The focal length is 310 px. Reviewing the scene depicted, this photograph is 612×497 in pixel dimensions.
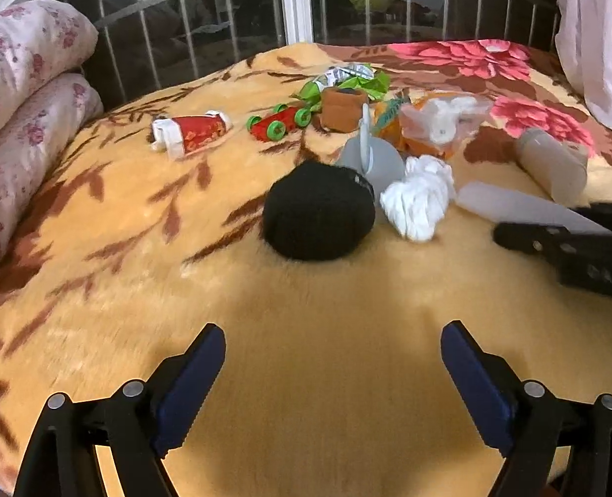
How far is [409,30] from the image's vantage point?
0.607 meters

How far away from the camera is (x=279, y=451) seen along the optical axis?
10.2 cm

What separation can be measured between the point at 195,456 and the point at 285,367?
0.192 feet

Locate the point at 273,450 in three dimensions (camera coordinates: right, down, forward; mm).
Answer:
(-15, 81, 103)

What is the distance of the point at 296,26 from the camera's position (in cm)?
49.7

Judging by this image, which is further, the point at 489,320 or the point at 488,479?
the point at 489,320

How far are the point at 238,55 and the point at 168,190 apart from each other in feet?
1.855

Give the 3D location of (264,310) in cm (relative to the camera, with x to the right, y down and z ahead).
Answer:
(-2.1, 3.1, 15.3)

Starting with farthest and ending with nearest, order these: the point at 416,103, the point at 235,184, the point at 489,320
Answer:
the point at 235,184 > the point at 416,103 > the point at 489,320

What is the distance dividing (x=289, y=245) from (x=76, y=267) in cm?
18.6

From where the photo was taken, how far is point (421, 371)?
0.121 meters

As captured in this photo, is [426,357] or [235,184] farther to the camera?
[235,184]

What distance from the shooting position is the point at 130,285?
0.573 ft

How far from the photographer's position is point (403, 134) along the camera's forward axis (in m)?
0.220

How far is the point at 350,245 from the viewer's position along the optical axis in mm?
166

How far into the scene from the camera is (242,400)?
0.118 meters

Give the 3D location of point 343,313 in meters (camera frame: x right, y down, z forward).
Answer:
(0.018, 0.032, 0.147)

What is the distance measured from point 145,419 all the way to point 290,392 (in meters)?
0.069

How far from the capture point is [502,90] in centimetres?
39.7

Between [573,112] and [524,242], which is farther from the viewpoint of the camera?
[573,112]

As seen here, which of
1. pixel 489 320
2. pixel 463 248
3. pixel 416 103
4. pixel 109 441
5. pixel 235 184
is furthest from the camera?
pixel 235 184

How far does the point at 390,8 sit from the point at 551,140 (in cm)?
60.6

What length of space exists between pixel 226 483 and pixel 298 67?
1.884 feet
